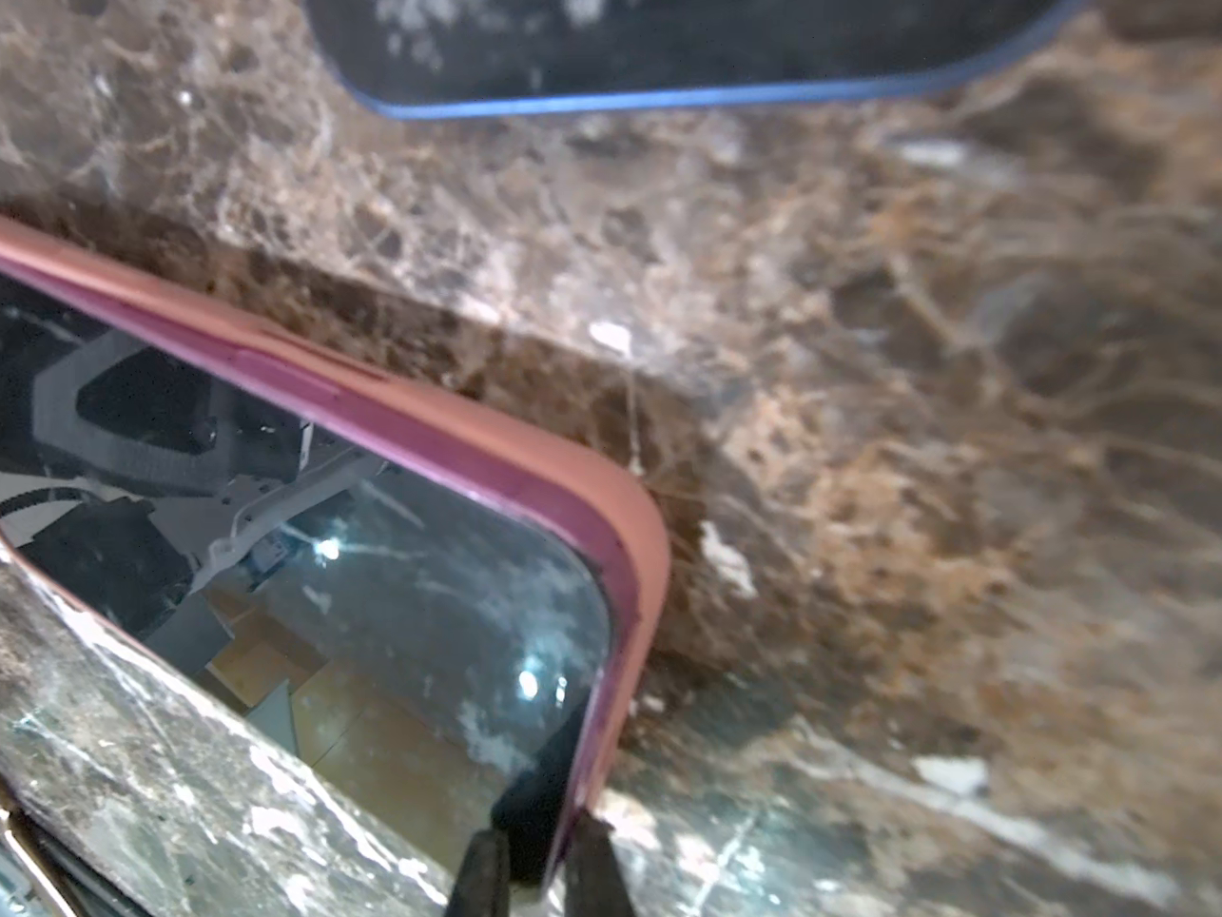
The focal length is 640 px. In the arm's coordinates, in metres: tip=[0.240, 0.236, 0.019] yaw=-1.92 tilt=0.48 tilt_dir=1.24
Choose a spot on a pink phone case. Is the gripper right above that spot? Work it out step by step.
Pink phone case: at (516, 468)
Spot straight below the gripper: (534, 854)
Error right in the image ≈ -0.005 m
Error up in the image ≈ 0.056 m
Image right, in the arm's axes = (cos(yaw), sin(yaw)) = (cos(-1.92), sin(-1.92)) = (-0.342, -0.940)
Image up, in the arm's axes = (-sin(yaw), cos(yaw)) = (0.940, -0.342)
Move = error right · image right + error up · image up = -0.005 · (-0.342, -0.940) + 0.056 · (0.940, -0.342) = (0.054, -0.014) m
New position = tip + move = (0.240, 0.236) + (0.054, -0.014) = (0.294, 0.222) m
Length of the move = √(0.054² + (-0.014)²) = 0.056 m
Lined up (within 0.02 m)? 0.056 ≥ 0.02, so no
